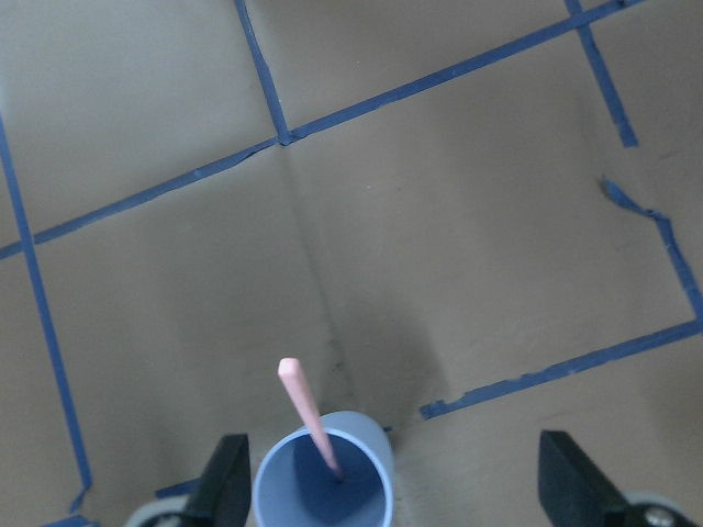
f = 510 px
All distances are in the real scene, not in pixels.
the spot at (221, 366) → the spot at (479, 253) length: 222 millimeters
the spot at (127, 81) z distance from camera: 436 millimeters
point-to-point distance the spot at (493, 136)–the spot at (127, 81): 312 millimeters
